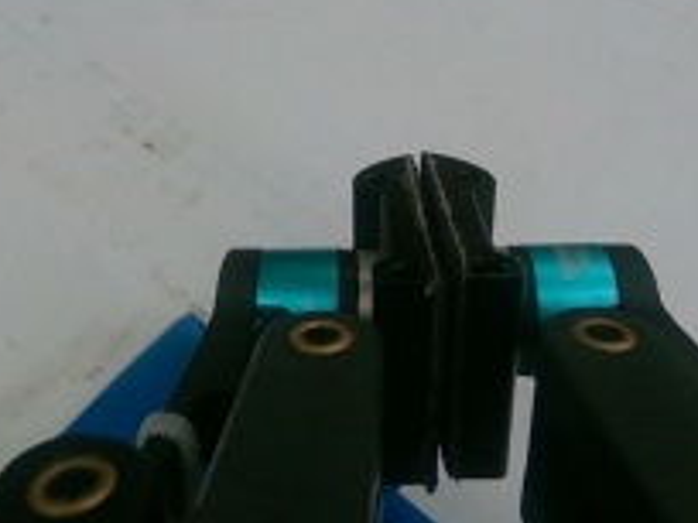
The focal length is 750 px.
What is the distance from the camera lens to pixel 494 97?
0.28 meters

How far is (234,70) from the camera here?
294mm

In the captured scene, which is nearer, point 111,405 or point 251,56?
point 111,405

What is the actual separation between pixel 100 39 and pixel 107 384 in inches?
6.27

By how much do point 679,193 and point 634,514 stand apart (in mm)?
218

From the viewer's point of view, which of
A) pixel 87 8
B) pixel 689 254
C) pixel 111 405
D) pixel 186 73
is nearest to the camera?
pixel 111 405

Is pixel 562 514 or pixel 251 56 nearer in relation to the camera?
pixel 562 514

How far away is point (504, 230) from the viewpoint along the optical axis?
0.809 feet

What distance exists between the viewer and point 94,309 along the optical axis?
23.8 cm

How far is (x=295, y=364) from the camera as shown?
7.0cm

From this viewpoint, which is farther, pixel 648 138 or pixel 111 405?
pixel 648 138

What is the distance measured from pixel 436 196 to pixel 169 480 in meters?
0.06

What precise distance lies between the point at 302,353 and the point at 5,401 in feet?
0.60

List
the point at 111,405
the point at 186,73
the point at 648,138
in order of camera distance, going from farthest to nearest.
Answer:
the point at 186,73 → the point at 648,138 → the point at 111,405

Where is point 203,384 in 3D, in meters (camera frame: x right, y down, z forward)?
(-0.015, 0.013, 0.080)

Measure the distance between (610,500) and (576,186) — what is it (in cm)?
20.6

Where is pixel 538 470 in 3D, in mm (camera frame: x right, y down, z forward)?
(19, 21, 78)

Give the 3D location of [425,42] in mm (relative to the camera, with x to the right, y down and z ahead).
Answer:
(31, -89, 297)

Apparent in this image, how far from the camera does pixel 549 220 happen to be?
24.8 cm

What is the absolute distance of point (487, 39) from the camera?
0.30 metres

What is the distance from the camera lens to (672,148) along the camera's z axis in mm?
262

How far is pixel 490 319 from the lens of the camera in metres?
0.09

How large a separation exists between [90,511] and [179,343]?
0.17 m
